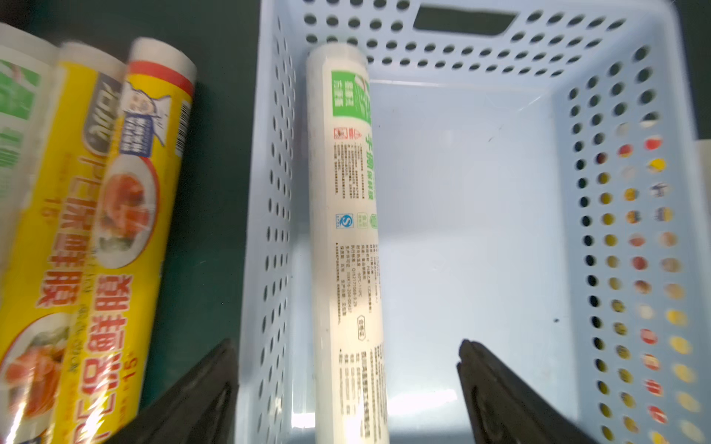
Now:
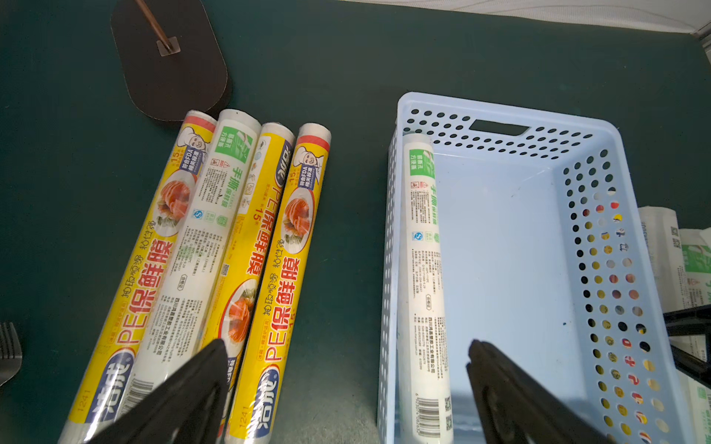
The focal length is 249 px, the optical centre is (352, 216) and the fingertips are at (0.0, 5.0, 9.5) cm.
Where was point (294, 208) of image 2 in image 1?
[114, 192]
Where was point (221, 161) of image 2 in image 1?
out of view
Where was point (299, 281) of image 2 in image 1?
[145, 306]
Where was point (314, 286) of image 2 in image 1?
[184, 306]
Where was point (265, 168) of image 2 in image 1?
[60, 126]
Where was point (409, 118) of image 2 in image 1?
[306, 14]
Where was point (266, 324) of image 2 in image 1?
[72, 388]
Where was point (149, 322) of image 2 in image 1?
out of view
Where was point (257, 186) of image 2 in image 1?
[47, 159]
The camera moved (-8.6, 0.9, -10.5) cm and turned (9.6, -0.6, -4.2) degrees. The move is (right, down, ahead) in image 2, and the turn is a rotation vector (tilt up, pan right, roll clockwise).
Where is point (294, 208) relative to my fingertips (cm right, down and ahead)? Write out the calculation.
In image 1: (114, 192)
Lens distortion: small
Corrected for the turn = (114, 192) rotated by (-9.6, 0.6, 4.2) degrees = (122, 217)
Shift in x = 122 - 294 = -172 px
Pixels from centre = 122 - 352 = -230 px
Depth = (focal length × move right - pixels from centre × move ahead) / shift = (249 × (-8.6) - (-230) × (-10.5)) / (-172) = (-2141.4 - 2415) / (-172) = -4556.4 / (-172) = 26.5 cm
Right of the camera ≈ -6.2 cm
Down from the camera ≈ -0.7 cm
Offset = (right, down, depth) - fingertips = (-6.2, -0.7, 26.5) - (0.0, 5.0, 9.5) = (-6.2, -5.7, 17.0) cm
Between the fingers? no
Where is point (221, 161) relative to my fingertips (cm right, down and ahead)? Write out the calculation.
In image 1: out of view, so can't triangulate
Depth ≈ 26.1 cm
Right of the camera ≈ -13.7 cm
Down from the camera ≈ -5.3 cm
Offset = (right, down, depth) - fingertips = (-13.7, -5.3, 26.1) - (0.0, 5.0, 9.5) = (-13.7, -10.3, 16.6) cm
Between the fingers? no
